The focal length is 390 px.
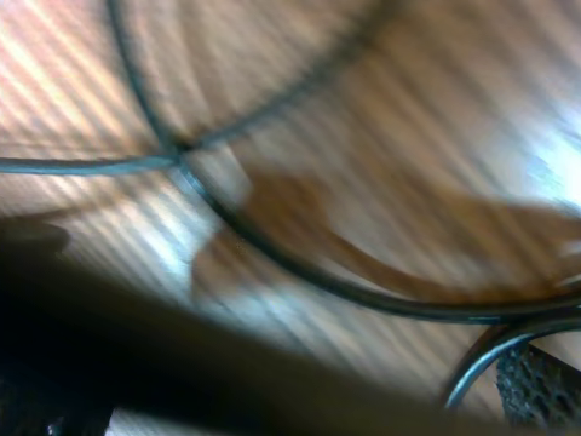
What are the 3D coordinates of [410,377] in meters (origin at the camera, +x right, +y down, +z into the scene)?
(0.030, 0.040, 0.097)

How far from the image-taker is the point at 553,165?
7.4 centimetres

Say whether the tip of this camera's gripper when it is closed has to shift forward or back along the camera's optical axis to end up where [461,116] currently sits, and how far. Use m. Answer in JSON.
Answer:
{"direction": "back", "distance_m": 0.018}

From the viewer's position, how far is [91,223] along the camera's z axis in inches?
4.42

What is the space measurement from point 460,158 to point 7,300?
5.56 inches

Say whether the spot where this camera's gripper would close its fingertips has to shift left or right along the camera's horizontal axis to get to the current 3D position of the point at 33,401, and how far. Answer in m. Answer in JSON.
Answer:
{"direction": "left", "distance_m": 0.049}

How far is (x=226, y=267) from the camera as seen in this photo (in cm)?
10.3

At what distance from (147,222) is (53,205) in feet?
0.099

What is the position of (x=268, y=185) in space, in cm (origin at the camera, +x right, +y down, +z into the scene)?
(-0.5, -0.8, 9.3)

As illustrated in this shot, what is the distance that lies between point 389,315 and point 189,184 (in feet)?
0.192

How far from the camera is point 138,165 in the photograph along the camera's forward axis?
102mm

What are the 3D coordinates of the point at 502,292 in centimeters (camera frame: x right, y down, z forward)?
(4.7, 1.6, 8.4)

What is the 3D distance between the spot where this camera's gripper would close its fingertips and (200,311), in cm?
3.4

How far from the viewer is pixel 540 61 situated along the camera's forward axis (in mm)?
70

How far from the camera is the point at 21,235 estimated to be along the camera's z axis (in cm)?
12.2

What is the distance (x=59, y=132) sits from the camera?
0.106m

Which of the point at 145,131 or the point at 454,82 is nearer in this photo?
the point at 454,82

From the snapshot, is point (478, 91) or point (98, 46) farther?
point (98, 46)

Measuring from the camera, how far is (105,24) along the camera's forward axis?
3.68 inches

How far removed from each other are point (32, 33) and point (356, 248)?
0.095m

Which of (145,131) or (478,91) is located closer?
(478,91)

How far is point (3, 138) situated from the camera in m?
0.113

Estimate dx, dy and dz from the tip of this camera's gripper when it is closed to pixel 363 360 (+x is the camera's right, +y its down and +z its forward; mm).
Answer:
(14, 3, 5)
